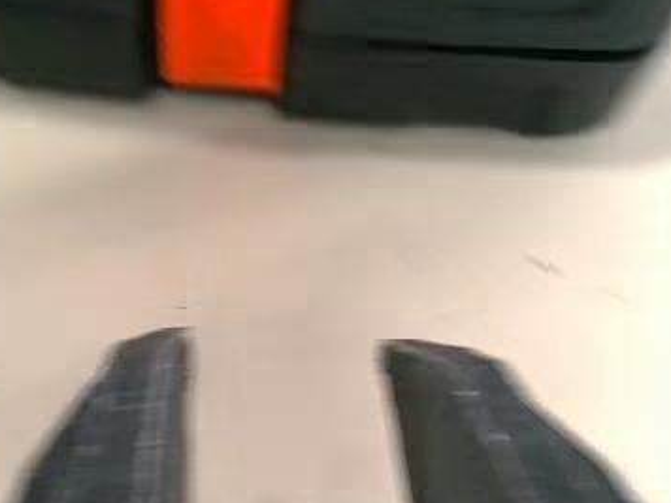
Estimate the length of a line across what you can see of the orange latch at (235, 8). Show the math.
Actual span: about 3.2 cm
Endpoints: (157, 3), (287, 12)
Span in pixels = sqrt((287 - 157)^2 + (12 - 3)^2) = 130 px
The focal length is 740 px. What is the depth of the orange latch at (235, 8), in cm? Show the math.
Distance from the camera = focal length * actual span / span in pixels = 740 * 3.2 / 130 = 18.2 cm
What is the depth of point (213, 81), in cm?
19.8
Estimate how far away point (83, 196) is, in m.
0.190
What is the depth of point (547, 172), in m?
0.209
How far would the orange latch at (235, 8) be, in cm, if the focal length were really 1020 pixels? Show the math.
Distance from the camera = focal length * actual span / span in pixels = 1020 * 3.2 / 130 = 25.1 cm
